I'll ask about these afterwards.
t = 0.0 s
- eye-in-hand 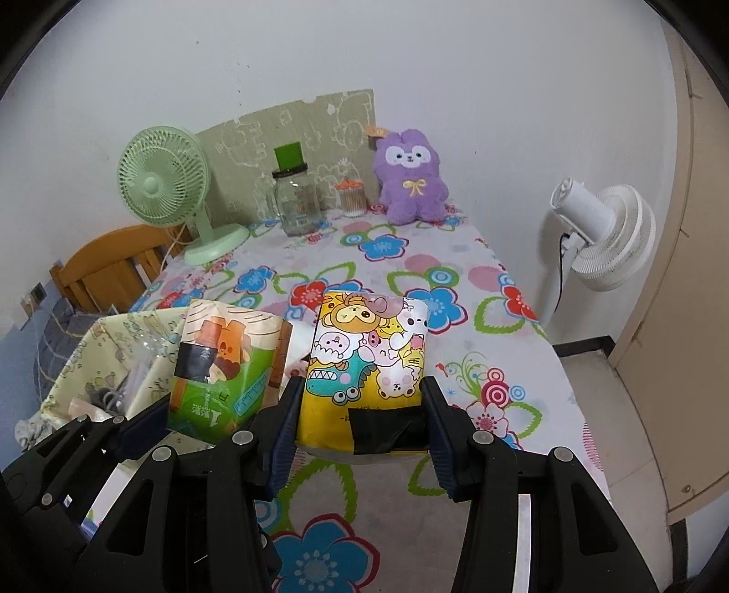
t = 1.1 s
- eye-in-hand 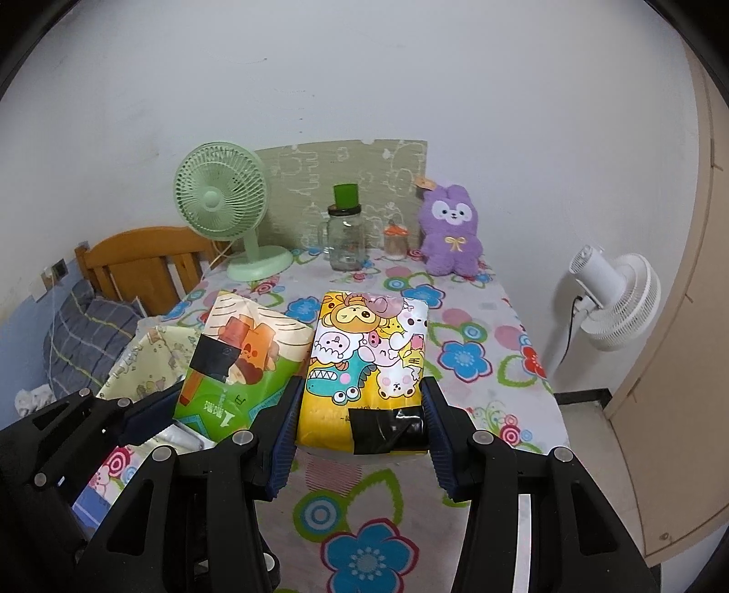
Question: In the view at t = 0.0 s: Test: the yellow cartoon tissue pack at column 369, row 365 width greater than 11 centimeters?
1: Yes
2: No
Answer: 2

